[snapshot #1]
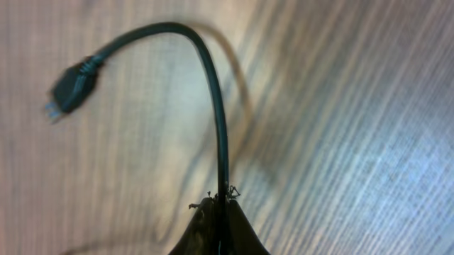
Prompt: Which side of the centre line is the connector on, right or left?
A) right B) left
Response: B

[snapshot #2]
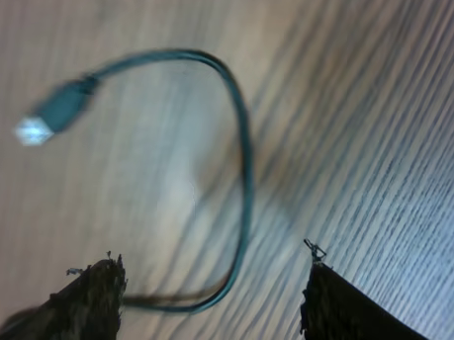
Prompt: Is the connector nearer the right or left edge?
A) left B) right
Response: A

